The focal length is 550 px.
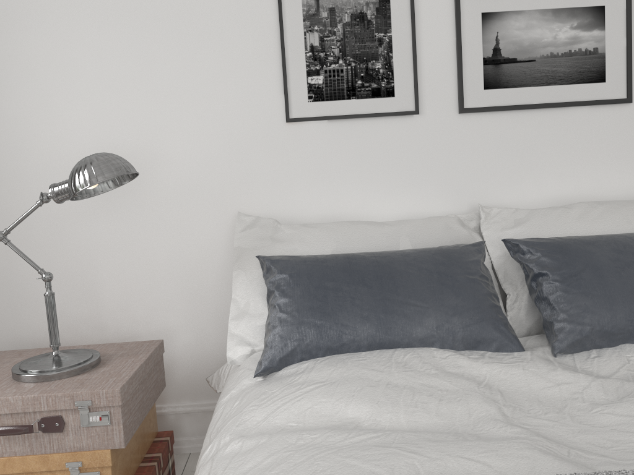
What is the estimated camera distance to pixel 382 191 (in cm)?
228

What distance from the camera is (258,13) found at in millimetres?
2199

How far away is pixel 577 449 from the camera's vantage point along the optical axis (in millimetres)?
1179

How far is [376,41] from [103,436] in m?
1.74

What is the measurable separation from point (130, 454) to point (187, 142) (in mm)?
1189

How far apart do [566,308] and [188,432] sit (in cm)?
160

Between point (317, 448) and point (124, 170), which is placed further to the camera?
point (124, 170)

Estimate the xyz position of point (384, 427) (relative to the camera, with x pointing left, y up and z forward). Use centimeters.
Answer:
(-16, -45, 131)

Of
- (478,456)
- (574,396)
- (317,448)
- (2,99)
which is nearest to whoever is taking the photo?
(478,456)

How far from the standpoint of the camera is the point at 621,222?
6.60 ft

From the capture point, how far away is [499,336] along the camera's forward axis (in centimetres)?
165

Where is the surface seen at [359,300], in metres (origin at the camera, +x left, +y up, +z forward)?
(-0.13, -0.20, 1.69)

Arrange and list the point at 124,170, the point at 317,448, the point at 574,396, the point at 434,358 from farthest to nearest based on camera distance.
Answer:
the point at 124,170, the point at 434,358, the point at 574,396, the point at 317,448

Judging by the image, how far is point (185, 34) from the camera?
2.20 metres

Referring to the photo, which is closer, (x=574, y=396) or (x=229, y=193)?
(x=574, y=396)

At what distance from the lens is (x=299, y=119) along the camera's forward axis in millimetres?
2231

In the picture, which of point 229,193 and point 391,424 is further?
point 229,193

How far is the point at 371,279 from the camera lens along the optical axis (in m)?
1.75

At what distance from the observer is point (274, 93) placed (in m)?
2.23

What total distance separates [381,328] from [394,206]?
0.77 m

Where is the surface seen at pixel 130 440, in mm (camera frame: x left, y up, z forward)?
(615, -671, 1816)

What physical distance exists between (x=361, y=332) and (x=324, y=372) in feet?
0.57

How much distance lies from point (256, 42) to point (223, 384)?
4.41 ft
